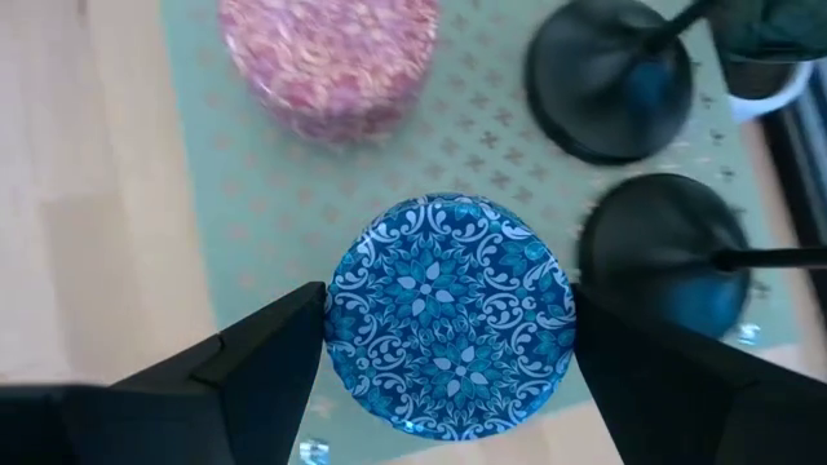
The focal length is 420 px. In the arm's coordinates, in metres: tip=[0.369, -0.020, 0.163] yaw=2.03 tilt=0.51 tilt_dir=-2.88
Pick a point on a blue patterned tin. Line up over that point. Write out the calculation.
Blue patterned tin: pixel (450, 314)
Spot straight below the gripper: (452, 300)
Offset right in the picture ≈ -0.003 m
Offset up in the picture ≈ -0.003 m
Picture right, in the arm's axes = (cos(yaw), sin(yaw)) = (cos(2.03), sin(2.03)) = (-0.443, 0.896)
Picture up, in the arm's axes = (-sin(yaw), cos(yaw)) = (-0.896, -0.443)
Move = offset right × picture right + offset up × picture up = -0.003 × (-0.443, 0.896) + (-0.003) × (-0.896, -0.443) = (0.004, -0.001) m
Target = tip + move = (0.369, -0.020) + (0.004, -0.001) = (0.373, -0.021) m
Length of the move = √(0.004² + (-0.001)²) = 0.004 m
Lined up before moving (within 0.02 m)? 0.004 < 0.02, so yes
